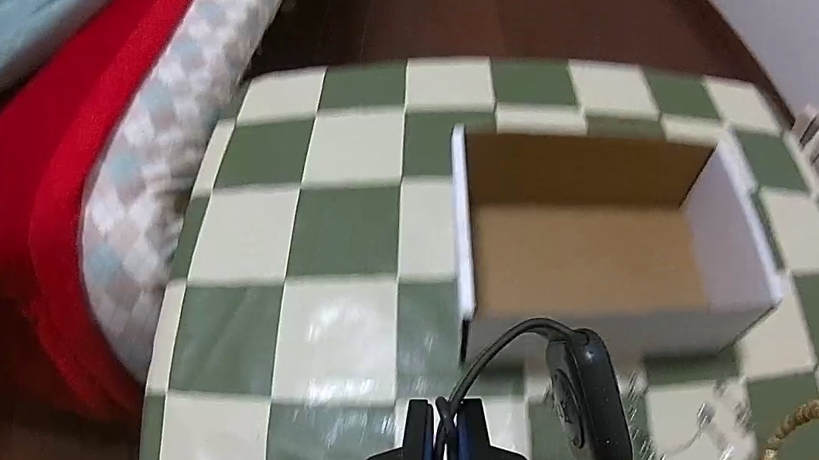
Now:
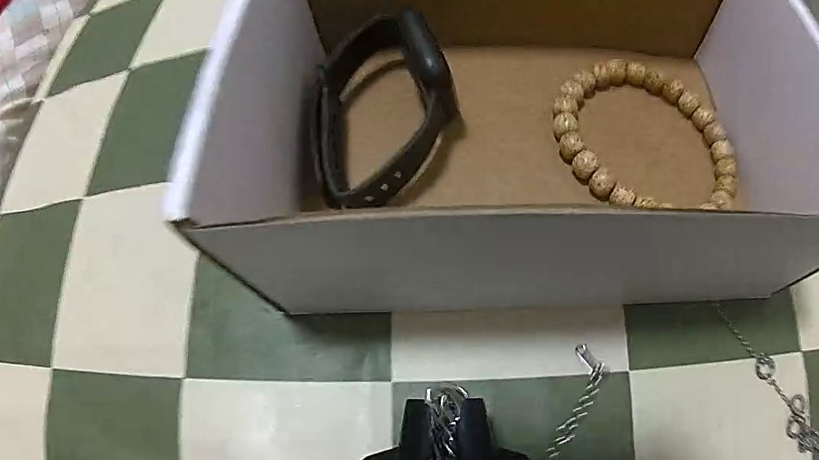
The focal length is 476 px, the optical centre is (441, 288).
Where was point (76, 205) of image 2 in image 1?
[278, 286]
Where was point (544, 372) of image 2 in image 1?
hidden
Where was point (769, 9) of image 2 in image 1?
[723, 188]
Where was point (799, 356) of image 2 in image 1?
[742, 383]
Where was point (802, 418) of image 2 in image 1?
[743, 417]
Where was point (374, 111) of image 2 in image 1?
[499, 247]
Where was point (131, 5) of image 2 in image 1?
[278, 126]
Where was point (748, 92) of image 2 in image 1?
[709, 235]
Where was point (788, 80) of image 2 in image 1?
[730, 232]
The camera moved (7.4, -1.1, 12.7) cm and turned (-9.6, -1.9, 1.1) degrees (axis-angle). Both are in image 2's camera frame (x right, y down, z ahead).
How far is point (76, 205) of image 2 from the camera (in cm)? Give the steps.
Same point in image 1: (278, 286)
Lens distortion: too large to triangulate
Depth: about 17.4 cm
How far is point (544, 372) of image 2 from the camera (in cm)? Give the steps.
Same point in image 1: hidden, so can't triangulate
Depth: about 14.5 cm
